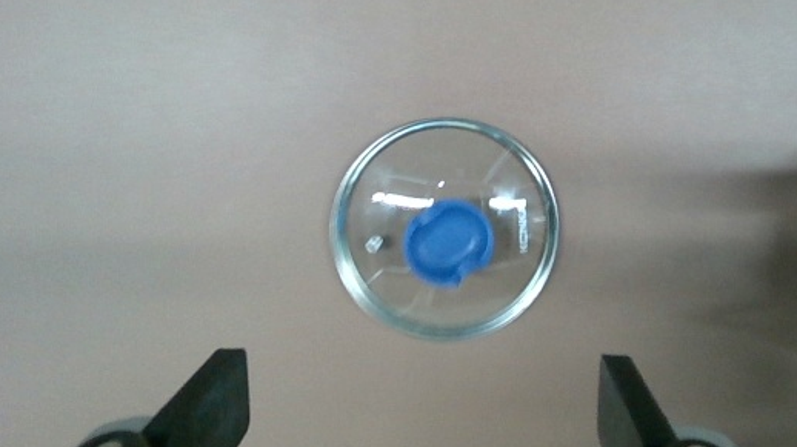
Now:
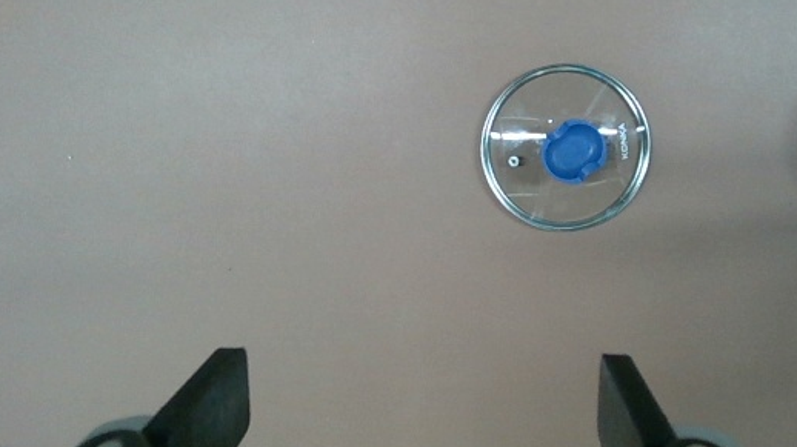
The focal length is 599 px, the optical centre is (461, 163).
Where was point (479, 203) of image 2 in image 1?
[328, 294]
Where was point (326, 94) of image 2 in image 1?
[129, 133]
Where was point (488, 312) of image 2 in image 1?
[332, 439]
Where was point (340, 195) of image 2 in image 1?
[140, 271]
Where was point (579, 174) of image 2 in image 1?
[455, 273]
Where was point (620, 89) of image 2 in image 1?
[523, 155]
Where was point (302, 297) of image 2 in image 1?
[80, 405]
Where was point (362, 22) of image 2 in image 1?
[183, 40]
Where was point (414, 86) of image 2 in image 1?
[249, 132]
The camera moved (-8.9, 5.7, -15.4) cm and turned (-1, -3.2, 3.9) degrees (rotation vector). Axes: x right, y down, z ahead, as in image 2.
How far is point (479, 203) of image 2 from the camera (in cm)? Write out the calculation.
In image 1: (328, 294)
Lens distortion: small
Corrected for the turn = (328, 294) rotated by (1, 3.2, -3.9) degrees = (372, 289)
Shift in x = 372 − 479 = -107 px
Pixels from centre = 372 − 461 = -89 px
Depth = (focal length × move right − pixels from centre × move ahead) ÷ shift = (599 × (-8.9) − (-89) × (-15.4)) ÷ (-107) = (-5331.1 − 1370.6) ÷ (-107) = -6701.7 ÷ (-107) = 62.6 cm
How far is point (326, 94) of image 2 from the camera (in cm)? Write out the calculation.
In image 1: (129, 133)
Lens distortion: small
Corrected for the turn = (129, 133) rotated by (1, 3.2, -3.9) degrees = (170, 144)
Shift in x = 170 − 326 = -156 px
Pixels from centre = 170 − 461 = -291 px
Depth = (focal length × move right − pixels from centre × move ahead) ÷ shift = (599 × (-8.9) − (-291) × (-15.4)) ÷ (-156) = (-5331.1 − 4481.4) ÷ (-156) = -9812.5 ÷ (-156) = 62.9 cm
